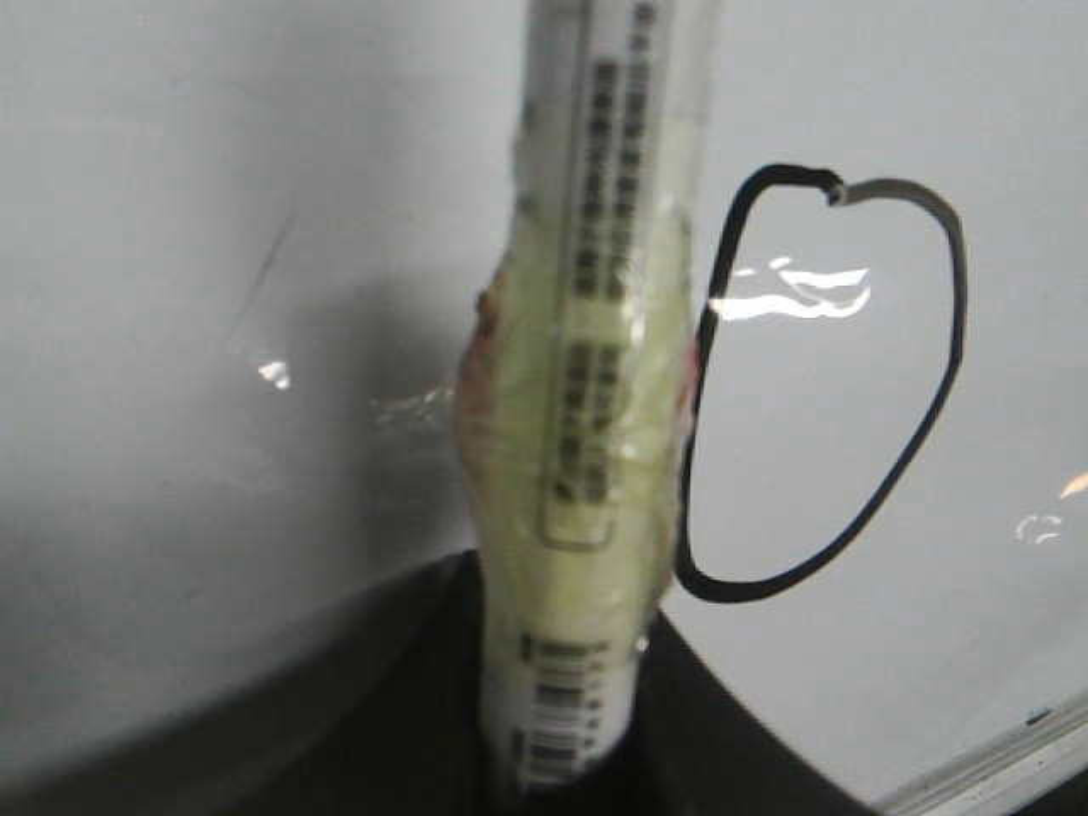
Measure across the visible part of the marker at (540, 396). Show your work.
Actual span ≈ 2.0 cm
Edges: (454, 390), (686, 407)
Span in the image = sqrt((686 - 454)^2 + (407 - 390)^2) = 233 px
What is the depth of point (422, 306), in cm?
11.2
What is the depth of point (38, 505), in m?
0.096
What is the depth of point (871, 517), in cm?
16.4
